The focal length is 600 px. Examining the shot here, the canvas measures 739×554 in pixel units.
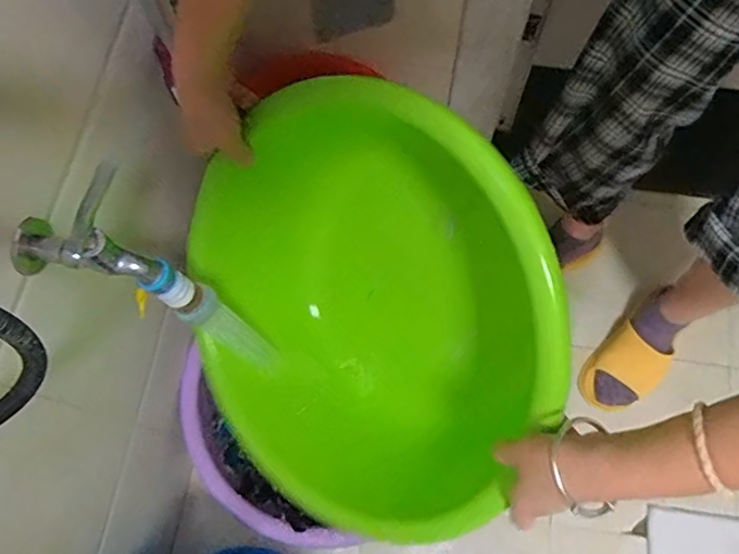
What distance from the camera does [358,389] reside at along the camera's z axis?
0.762m

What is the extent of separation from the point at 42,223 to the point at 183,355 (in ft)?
1.279

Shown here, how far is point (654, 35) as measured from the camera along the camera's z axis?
0.580 metres

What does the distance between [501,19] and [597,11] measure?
0.546 meters

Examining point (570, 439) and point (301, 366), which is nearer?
point (570, 439)

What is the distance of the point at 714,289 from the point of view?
0.850m

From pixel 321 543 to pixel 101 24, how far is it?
2.219 feet

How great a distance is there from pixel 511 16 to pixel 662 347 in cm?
59.2

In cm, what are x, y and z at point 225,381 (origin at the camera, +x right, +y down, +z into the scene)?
(-16.7, 12.1, 70.2)

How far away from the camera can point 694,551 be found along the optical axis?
0.947 metres

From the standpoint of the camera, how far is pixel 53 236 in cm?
52.4

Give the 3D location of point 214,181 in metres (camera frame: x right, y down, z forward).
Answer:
(-0.173, -0.107, 0.680)

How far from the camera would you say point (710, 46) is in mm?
580

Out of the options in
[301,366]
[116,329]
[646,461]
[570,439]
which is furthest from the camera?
[301,366]

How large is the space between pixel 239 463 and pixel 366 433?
224mm

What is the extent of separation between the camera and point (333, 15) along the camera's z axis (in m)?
0.693

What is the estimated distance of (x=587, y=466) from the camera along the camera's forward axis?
39.4 cm

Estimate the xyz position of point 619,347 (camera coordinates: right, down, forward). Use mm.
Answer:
(422, 118, 1009)

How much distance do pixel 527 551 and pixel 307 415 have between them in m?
0.456

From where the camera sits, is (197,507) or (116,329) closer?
(116,329)

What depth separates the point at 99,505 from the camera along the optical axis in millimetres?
705

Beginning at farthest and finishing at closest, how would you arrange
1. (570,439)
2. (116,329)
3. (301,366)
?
(301,366), (116,329), (570,439)

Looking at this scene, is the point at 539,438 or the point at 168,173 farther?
the point at 168,173
